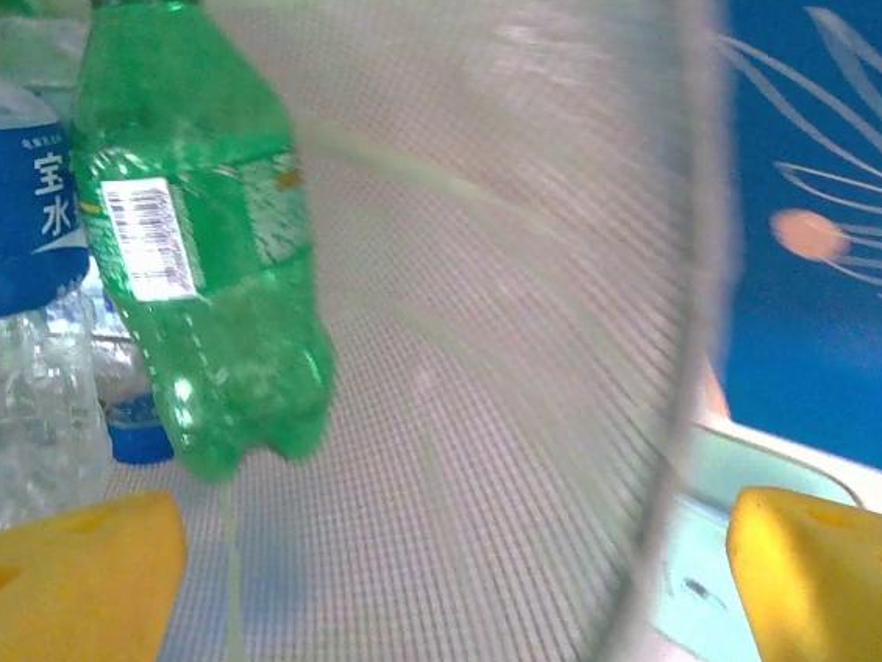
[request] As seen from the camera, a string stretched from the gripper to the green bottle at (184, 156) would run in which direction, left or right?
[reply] Left
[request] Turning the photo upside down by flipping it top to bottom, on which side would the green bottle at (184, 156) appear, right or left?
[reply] Left
